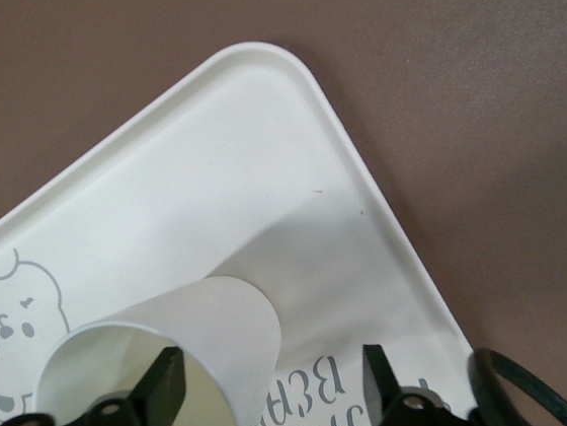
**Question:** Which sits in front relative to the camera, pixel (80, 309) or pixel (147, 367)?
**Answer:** pixel (147, 367)

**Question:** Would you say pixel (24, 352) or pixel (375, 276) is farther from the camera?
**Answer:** pixel (24, 352)

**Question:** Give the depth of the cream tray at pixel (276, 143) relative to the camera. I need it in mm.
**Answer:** around 184 mm

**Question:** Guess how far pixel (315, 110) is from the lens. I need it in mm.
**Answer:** around 176 mm

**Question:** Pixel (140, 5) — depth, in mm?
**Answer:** around 195 mm

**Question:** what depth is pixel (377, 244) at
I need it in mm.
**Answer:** around 179 mm

